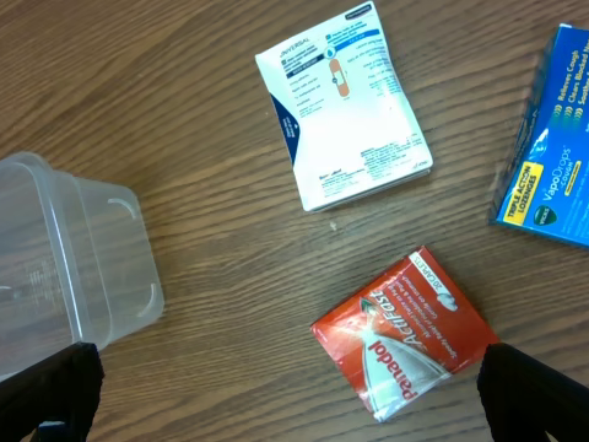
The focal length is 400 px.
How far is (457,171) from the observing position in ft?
0.849

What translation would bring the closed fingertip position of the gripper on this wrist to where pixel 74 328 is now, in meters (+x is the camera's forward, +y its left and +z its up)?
(0.107, 0.111, -0.021)

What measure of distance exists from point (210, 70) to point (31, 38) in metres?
0.190

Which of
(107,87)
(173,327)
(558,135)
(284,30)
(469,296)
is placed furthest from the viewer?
(107,87)

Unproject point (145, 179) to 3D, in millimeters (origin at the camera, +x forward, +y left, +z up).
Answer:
(320, 121, 33)

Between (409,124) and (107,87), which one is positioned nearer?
(409,124)

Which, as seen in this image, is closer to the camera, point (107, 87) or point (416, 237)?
point (416, 237)

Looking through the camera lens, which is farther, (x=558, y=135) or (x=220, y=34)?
(x=220, y=34)

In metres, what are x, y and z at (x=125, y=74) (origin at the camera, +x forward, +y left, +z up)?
(0.327, 0.141, 0.123)

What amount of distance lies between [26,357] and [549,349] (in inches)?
16.24

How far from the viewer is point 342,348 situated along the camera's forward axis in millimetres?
244

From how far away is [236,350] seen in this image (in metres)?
0.297

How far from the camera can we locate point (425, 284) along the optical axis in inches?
9.18

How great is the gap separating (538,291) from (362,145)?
0.458ft

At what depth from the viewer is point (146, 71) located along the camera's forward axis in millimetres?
322

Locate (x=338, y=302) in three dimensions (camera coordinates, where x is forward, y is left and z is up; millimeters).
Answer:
(278, -30, -57)

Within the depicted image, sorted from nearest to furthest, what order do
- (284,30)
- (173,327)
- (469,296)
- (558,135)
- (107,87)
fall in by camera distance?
1. (558,135)
2. (469,296)
3. (284,30)
4. (173,327)
5. (107,87)

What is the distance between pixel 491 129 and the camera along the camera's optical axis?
0.833 ft

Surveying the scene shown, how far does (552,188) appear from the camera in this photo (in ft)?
0.709

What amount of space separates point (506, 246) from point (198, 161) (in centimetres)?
22.4

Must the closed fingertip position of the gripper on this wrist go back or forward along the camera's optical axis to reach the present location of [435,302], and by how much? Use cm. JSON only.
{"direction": "forward", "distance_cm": 13.7}

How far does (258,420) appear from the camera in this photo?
292mm

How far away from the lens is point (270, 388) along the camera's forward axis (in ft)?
0.950

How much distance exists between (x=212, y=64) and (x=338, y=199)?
0.155 m

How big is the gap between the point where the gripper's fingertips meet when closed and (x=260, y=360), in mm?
210

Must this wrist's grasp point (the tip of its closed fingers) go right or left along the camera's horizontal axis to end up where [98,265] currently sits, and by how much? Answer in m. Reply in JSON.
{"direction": "left", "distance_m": 0.115}

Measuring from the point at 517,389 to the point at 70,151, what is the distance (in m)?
0.367
